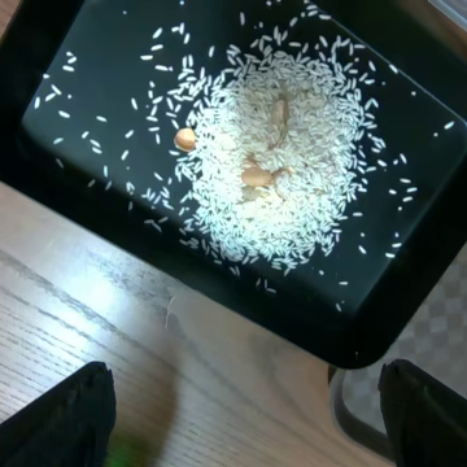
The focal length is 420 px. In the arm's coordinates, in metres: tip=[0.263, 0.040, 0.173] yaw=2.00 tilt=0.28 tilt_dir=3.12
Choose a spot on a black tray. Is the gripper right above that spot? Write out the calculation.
Black tray: at (430, 91)
Where the gripper would land: (207, 229)
Error right in the picture ≈ 0.142 m
Error up in the picture ≈ 0.089 m
Picture right, in the arm's axes = (cos(yaw), sin(yaw)) = (cos(2.00), sin(2.00)) = (-0.416, 0.909)
Picture up, in the arm's axes = (-sin(yaw), cos(yaw)) = (-0.909, -0.416)
Move = error right × picture right + error up × picture up = 0.142 × (-0.416, 0.909) + 0.089 × (-0.909, -0.416) = (-0.140, 0.092) m
Goal = tip + move = (0.263, 0.040) + (-0.140, 0.092) = (0.123, 0.132) m
Length of the move = √((-0.140)² + 0.092²) = 0.168 m
Lined up (within 0.02 m)? 0.168 ≥ 0.02, so no
